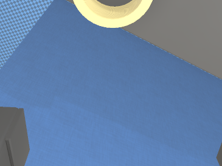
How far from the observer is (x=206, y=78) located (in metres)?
1.18

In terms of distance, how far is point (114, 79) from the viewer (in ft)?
2.67

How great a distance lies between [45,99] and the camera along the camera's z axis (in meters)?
0.61

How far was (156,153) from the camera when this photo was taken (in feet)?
2.17

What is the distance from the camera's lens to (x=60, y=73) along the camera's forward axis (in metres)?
0.71

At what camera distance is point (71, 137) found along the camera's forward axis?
1.850 ft

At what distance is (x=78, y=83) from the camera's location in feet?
2.34
